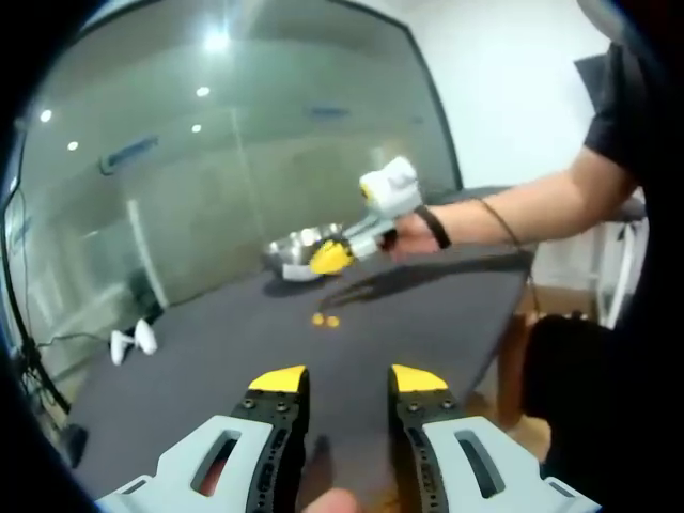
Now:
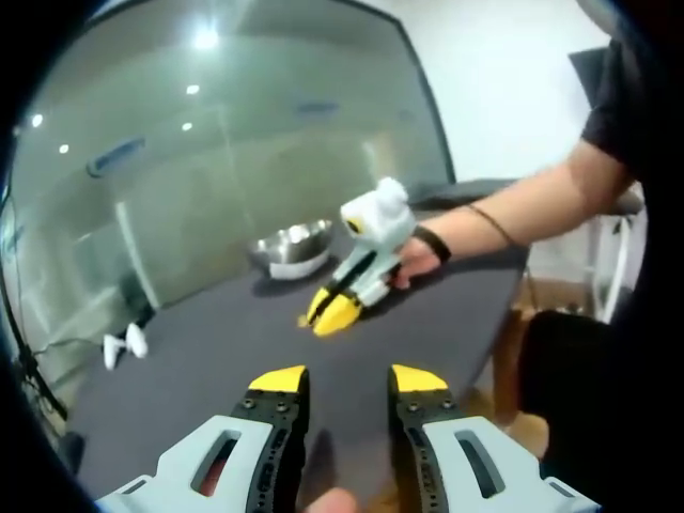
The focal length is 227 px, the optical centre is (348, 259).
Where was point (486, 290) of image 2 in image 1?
[492, 293]
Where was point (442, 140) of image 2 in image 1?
[451, 146]
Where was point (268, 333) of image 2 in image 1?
[281, 332]
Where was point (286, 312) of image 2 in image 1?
[297, 313]
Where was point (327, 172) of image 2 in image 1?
[337, 176]
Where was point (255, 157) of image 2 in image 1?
[267, 160]
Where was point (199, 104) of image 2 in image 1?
[210, 106]
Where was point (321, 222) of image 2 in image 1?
[332, 226]
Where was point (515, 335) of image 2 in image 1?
[520, 339]
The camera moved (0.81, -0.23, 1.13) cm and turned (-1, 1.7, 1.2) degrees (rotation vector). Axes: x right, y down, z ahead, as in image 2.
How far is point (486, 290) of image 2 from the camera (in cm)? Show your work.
Match in image 1: (492, 293)
Lens distortion: too large to triangulate
Depth ≈ 25.1 cm
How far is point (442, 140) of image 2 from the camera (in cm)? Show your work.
Match in image 1: (451, 146)
Lens distortion: too large to triangulate
Depth ≈ 134.1 cm
